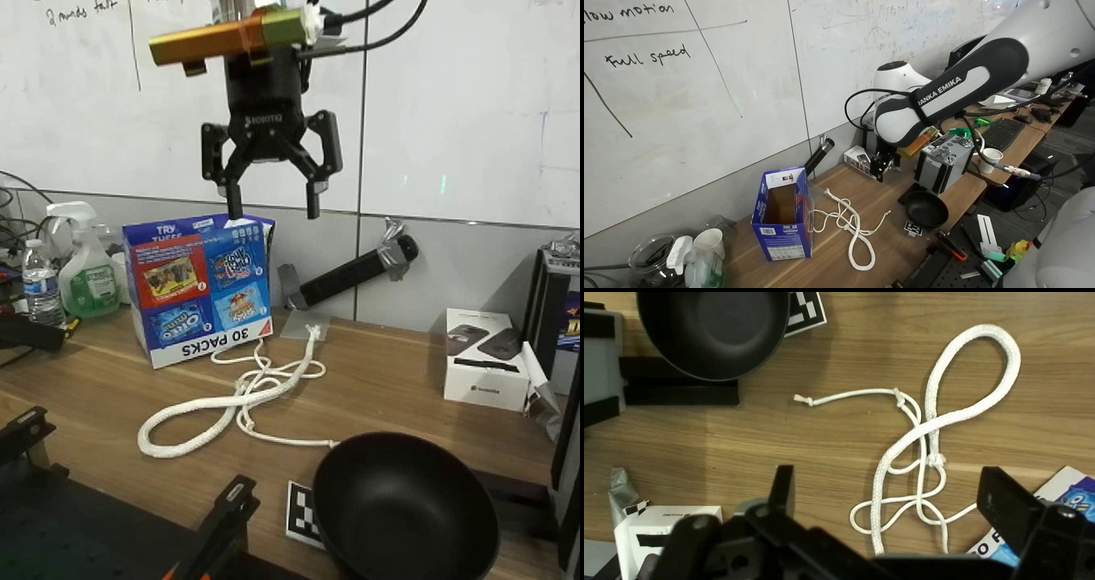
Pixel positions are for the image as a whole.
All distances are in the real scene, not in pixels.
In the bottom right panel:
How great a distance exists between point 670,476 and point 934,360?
1.357 feet

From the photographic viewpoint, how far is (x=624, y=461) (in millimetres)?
505

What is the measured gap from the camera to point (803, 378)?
46.1 centimetres

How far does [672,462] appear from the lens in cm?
50.3

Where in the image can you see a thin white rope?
(852,393)

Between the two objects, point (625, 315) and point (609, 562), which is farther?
point (609, 562)

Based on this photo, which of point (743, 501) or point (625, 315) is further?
point (743, 501)

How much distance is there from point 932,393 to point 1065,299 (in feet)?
0.608

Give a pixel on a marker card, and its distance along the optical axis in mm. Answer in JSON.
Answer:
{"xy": [805, 303], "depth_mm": 410}

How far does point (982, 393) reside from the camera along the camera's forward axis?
1.509 feet

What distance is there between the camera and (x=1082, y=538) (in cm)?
10.5

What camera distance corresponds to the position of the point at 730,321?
0.435 metres

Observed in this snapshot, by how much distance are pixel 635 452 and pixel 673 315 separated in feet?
0.705

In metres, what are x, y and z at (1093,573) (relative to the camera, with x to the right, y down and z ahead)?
(0.082, 0.045, 0.117)

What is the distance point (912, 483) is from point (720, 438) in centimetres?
28.3

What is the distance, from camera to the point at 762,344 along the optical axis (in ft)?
1.424

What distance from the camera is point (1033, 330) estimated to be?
43.3 centimetres

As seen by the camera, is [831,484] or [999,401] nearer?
[999,401]

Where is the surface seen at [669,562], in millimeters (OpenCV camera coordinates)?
(-44, 33, 88)
